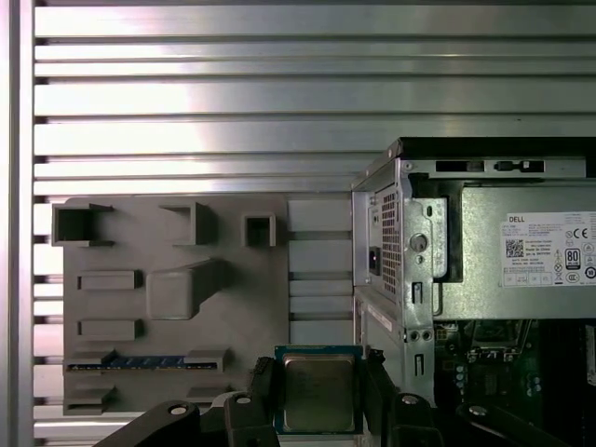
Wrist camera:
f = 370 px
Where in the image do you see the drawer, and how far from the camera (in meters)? No drawer in view, so I can't say.
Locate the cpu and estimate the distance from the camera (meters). (319, 391), 0.149 m
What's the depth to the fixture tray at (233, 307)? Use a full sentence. Relative to the camera, the fixture tray at (233, 307) sits at a depth of 0.359 m.
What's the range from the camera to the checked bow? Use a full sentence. I can't answer that: there isn't a checked bow in the photo.
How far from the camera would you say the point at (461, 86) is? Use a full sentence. The camera's distance to the point at (461, 86) comes out to 0.373 m.
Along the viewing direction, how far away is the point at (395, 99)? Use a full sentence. The estimated depth of the point at (395, 99) from the camera is 0.372 m.
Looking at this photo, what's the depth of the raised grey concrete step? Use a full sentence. This image doesn't seem to have a raised grey concrete step in it.
